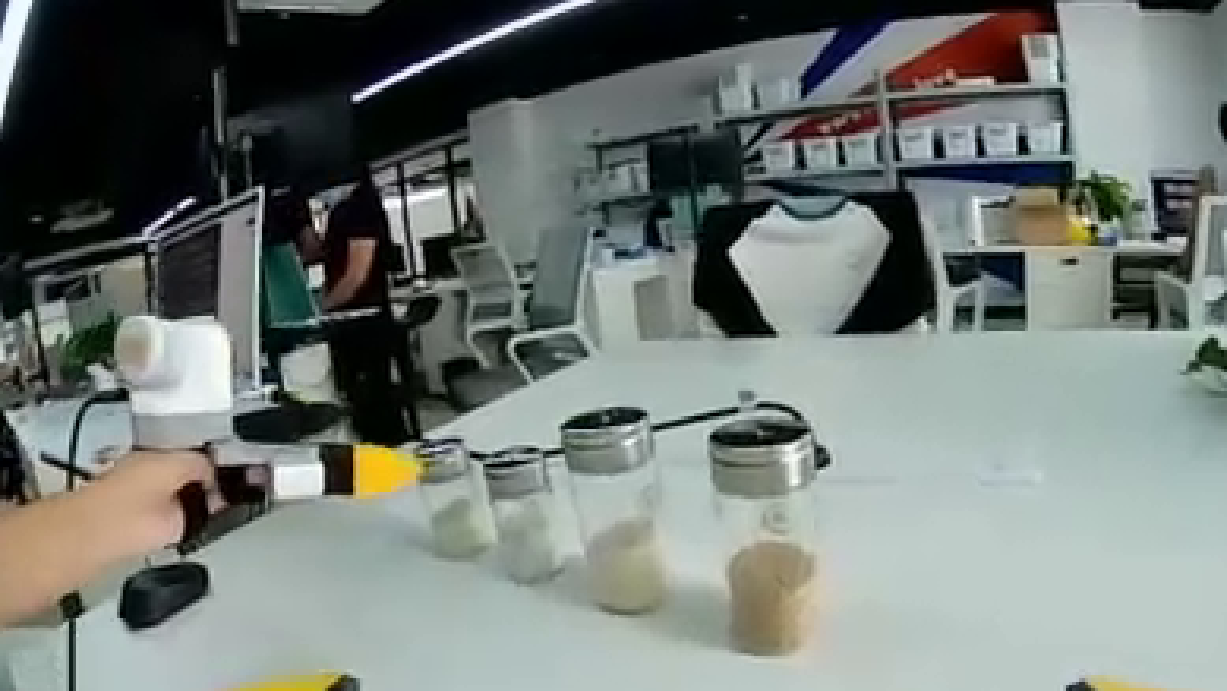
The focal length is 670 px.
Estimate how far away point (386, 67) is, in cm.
408.5
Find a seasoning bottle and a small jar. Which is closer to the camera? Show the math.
Seasoning bottle: at (518, 484), depth ≈ 43.1 cm
Small jar: at (610, 446), depth ≈ 37.4 cm
Depths: 37.4 < 43.1
Closer: small jar
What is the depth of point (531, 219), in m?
5.524
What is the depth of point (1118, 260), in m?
2.369
